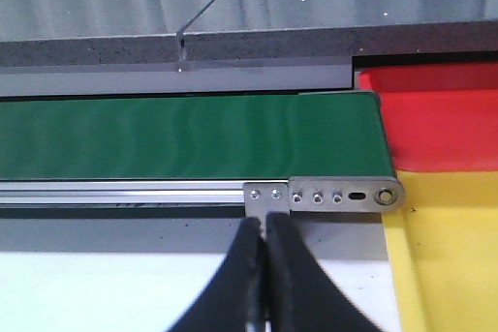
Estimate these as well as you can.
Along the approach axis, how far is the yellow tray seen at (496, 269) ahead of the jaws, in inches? 7.2 inches.
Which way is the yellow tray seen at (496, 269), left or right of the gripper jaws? Right, I think.
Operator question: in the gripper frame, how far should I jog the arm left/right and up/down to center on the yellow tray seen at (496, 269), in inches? Move 6.3 inches to the right and 5.7 inches down.
